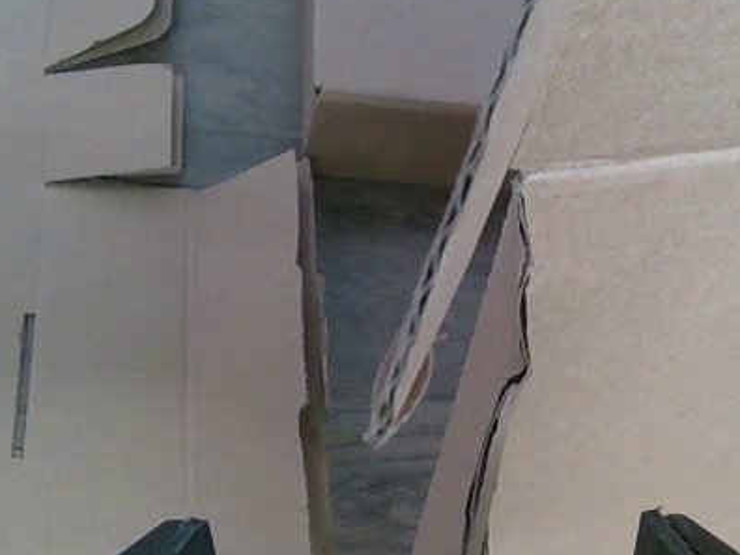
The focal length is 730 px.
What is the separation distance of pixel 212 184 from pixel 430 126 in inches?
4.24

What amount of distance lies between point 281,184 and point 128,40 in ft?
0.378

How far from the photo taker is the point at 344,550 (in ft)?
0.972

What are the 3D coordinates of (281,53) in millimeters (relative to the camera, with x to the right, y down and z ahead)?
(-47, -120, 398)

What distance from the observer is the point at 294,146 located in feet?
1.226

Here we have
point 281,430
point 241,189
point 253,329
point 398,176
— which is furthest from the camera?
point 398,176

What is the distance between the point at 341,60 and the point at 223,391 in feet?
0.494

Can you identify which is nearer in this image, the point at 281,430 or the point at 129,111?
the point at 281,430

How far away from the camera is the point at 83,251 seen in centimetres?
32.6

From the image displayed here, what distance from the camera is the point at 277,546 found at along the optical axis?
25.5 cm

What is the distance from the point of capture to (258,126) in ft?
1.231

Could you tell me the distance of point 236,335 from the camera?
300mm

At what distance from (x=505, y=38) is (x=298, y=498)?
233 mm

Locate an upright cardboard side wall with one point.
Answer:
(473,529)

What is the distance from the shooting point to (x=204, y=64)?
0.385 m

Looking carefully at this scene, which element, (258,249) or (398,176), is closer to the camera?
(258,249)

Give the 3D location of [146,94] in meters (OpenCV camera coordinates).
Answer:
(-0.102, -0.084, 0.345)

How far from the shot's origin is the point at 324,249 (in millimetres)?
354
